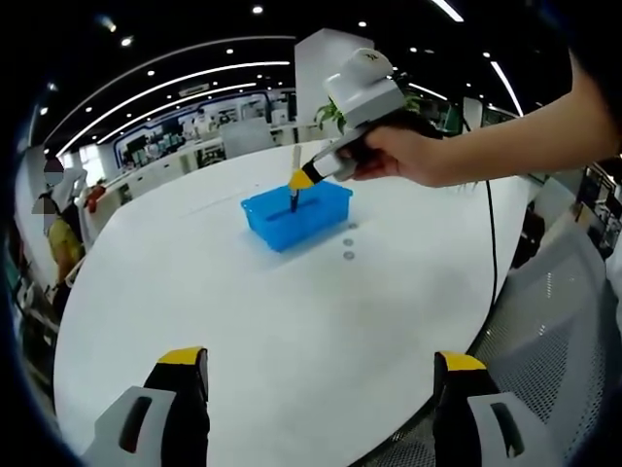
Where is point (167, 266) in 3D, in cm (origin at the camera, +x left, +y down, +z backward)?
(27.5, 2.5, -28.9)

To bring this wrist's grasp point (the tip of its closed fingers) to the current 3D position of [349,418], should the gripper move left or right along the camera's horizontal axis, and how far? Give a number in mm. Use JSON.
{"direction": "right", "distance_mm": 20}

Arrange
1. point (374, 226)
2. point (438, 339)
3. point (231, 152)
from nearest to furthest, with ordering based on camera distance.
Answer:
point (438, 339), point (374, 226), point (231, 152)

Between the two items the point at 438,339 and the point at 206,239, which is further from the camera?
the point at 206,239

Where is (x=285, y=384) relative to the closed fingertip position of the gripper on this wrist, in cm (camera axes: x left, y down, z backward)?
(3.7, 6.3, -4.3)

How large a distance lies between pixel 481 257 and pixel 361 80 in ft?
1.056

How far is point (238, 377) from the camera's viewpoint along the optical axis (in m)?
0.161

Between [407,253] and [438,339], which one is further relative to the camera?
[407,253]

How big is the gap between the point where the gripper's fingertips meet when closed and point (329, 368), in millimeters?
75

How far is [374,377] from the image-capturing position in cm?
16.0

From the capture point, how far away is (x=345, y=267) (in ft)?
0.905

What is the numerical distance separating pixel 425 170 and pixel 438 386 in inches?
6.95

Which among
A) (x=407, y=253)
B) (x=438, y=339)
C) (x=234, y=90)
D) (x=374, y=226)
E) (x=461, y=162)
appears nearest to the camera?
(x=461, y=162)

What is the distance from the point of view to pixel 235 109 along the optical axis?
13.186 ft

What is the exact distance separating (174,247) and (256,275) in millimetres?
218

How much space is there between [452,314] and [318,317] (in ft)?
0.528

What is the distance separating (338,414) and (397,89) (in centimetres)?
28.8

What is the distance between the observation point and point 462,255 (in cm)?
28.2

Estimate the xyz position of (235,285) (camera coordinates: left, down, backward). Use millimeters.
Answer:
(116, 45, -255)

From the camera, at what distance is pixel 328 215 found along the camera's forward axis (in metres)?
0.336

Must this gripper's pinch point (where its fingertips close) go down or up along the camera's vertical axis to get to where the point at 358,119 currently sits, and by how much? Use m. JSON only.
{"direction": "up", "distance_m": 0.183}

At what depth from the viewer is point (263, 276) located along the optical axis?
0.876ft

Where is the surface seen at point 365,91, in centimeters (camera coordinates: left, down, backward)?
(-3.9, -14.4, -14.1)

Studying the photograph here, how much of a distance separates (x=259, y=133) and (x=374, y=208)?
1581mm

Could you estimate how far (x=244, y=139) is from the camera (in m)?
1.423

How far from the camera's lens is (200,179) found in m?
0.684
